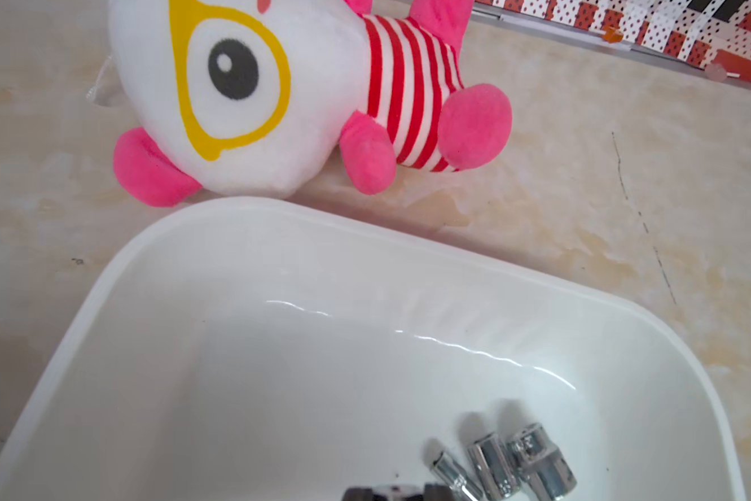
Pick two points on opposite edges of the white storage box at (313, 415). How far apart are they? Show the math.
Physical size ≈ 24.9 cm
Edge pixels: (20, 415), (725, 415)
Size in the image = 725 − 20 = 705 px
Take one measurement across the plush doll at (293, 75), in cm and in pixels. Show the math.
Physical size ≈ 17.6 cm
Edge pixels: (122, 83), (459, 69)
Size in the image = √((459 − 122)² + (83 − 69)²) = 337 px
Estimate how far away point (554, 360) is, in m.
0.214
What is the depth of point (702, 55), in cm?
43.4
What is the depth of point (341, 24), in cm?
18.1
